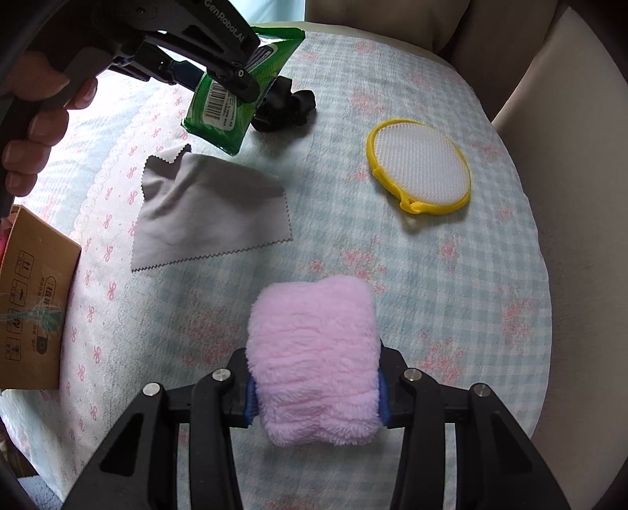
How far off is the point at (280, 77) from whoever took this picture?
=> The camera is 17.8cm from the point at (280, 77).
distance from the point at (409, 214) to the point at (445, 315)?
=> Just about 8.8cm.
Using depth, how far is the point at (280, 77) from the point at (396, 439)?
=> Approximately 32.6cm.
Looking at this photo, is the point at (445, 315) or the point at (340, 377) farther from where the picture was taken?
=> Farther: the point at (445, 315)
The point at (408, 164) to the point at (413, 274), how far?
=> approx 10.0cm
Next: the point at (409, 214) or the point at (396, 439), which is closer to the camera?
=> That would be the point at (396, 439).
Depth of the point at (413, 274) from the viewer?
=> Maybe 17.4cm.
